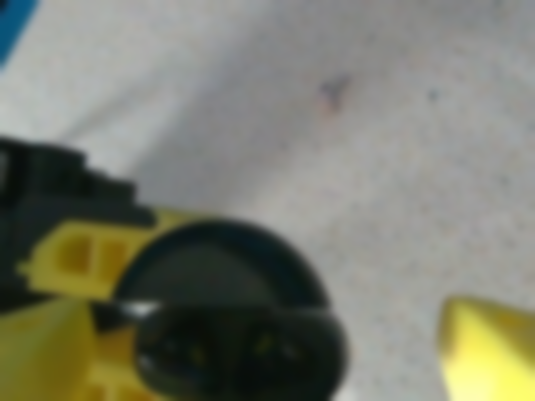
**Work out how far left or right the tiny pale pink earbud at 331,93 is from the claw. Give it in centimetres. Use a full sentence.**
I need to move sideways to line up with the tiny pale pink earbud at 331,93, and the move is 5.2cm right.

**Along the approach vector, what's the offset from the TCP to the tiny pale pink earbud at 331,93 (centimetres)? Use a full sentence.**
The tiny pale pink earbud at 331,93 lies ahead of the gripper tips, along the gripper axis, by 26.3cm.

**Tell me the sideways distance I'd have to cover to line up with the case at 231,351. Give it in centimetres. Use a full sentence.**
The left/right displacement of the case at 231,351 relative to the tool tip is 0.7cm left.

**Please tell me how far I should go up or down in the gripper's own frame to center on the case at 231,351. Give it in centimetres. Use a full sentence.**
The up/down offset of the case at 231,351 from the tool axis, in the tool frame, is 1.0cm down.

